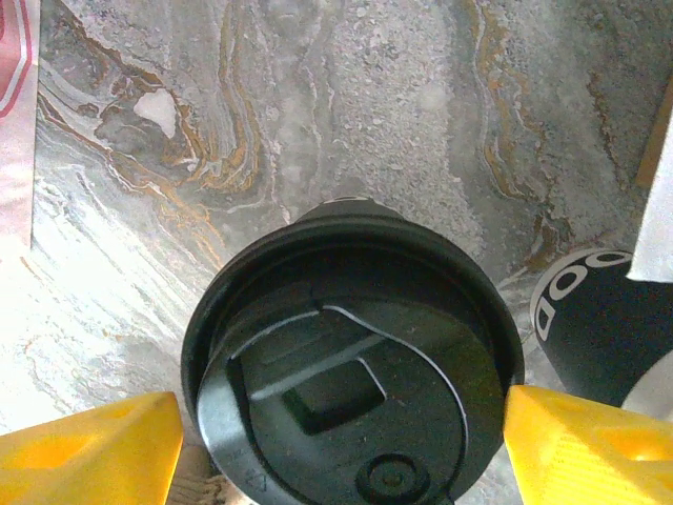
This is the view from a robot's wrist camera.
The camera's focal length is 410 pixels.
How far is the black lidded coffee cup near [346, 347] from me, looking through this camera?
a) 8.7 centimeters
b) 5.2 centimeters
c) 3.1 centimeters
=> a)
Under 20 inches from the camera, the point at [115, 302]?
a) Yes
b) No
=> a)
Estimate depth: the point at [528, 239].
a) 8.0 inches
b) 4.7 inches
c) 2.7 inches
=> a)
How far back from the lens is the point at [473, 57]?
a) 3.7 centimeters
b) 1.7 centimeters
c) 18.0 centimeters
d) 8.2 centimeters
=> c)
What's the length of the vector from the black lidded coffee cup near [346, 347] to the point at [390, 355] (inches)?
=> 0.4 inches.
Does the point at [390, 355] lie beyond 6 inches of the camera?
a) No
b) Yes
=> a)
